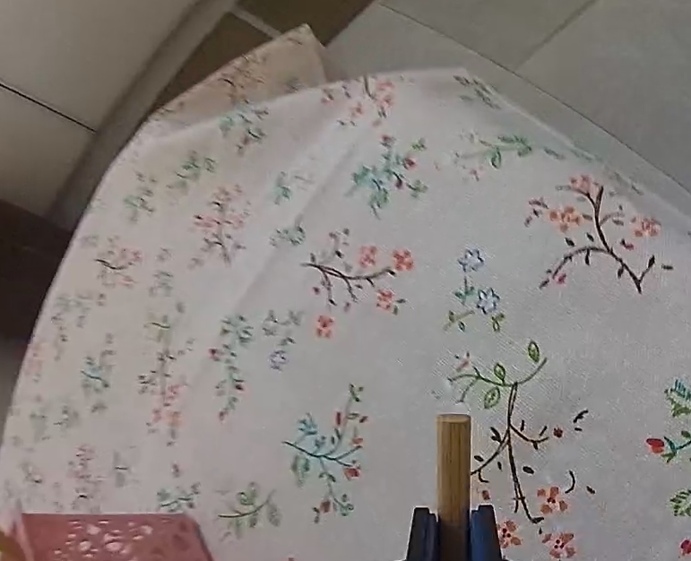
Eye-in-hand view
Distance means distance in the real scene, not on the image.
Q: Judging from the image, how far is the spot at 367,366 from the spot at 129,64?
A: 101.6 cm
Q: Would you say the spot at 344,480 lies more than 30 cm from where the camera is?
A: No
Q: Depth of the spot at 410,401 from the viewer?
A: 20.8 cm
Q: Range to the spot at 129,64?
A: 99.8 cm
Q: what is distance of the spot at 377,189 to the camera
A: 25.4 cm
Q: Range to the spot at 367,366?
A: 22.5 cm
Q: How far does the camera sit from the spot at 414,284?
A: 22.4 cm
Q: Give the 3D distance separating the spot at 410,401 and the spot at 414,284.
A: 4.8 cm
